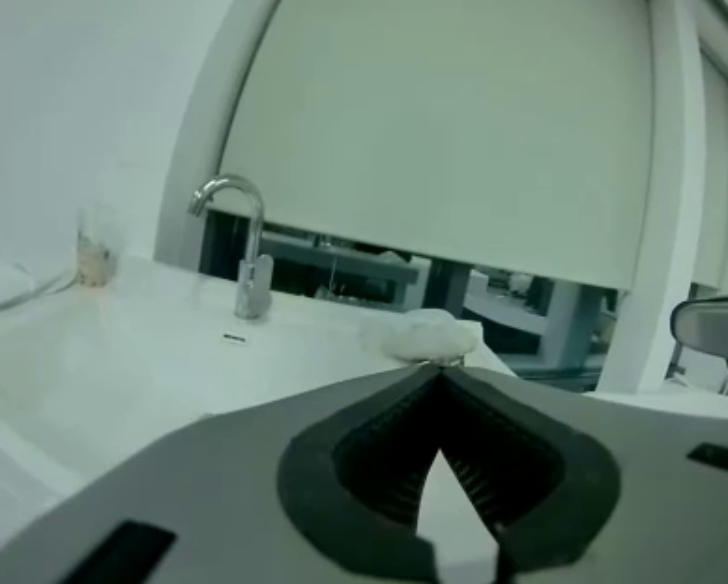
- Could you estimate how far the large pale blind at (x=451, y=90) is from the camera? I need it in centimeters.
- 64.1 cm from the camera.
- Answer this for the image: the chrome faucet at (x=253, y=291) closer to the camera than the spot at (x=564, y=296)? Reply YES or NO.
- YES
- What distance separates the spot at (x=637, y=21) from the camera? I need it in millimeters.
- Roughly 491 mm.
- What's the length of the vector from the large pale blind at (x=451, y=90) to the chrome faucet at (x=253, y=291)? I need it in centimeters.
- Looks like 72.8 cm.
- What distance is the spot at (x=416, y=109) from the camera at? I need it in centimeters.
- I'd estimate 66.0 cm.
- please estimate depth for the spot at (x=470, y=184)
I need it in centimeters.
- Its depth is about 71.9 cm.
